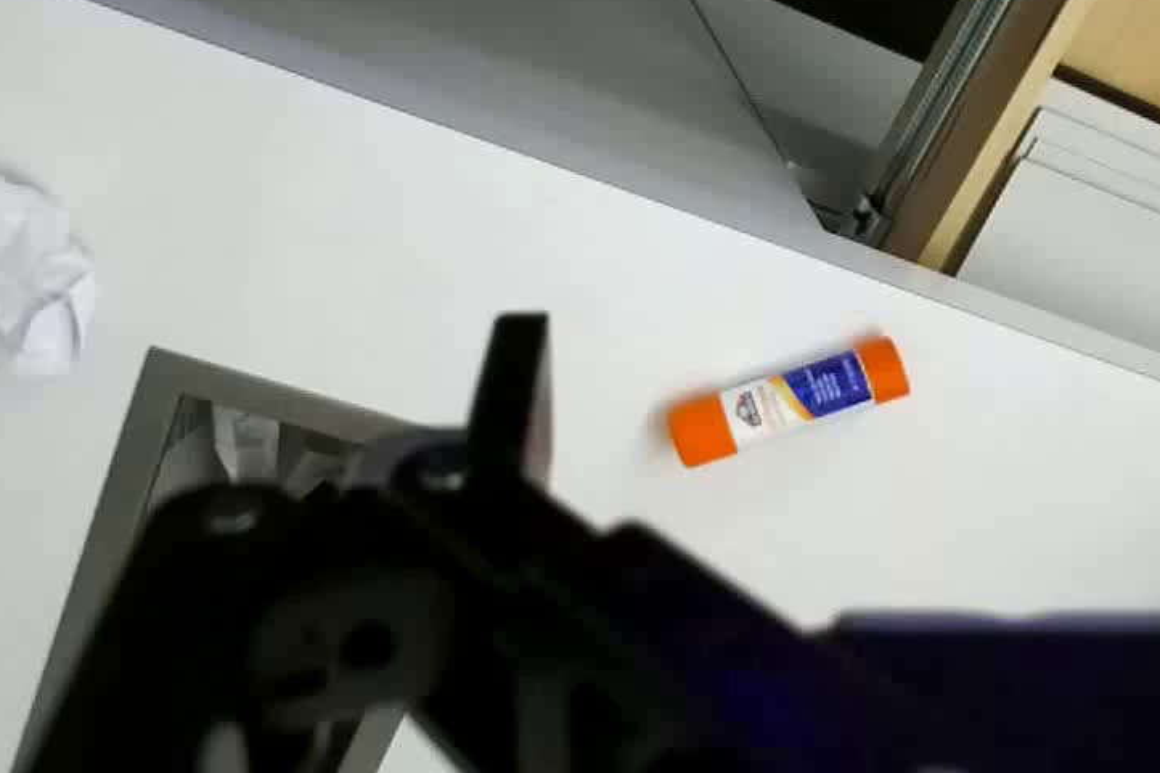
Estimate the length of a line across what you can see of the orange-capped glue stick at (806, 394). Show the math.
Physical size ≈ 10.2 cm
Edges: (674, 439), (899, 363)
Size in the image = √((899 - 674)² + (439 - 363)²) = 237 px
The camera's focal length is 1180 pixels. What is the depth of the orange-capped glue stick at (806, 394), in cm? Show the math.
Depth = focal length × physical size / size in the image = 1180 × 10.2 / 237 = 50.8 cm
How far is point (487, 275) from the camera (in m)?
0.49
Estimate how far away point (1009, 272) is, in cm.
66.0
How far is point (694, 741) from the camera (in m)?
0.08
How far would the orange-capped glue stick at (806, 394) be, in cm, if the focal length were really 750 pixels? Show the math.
Depth = focal length × physical size / size in the image = 750 × 10.2 / 237 = 32.3 cm
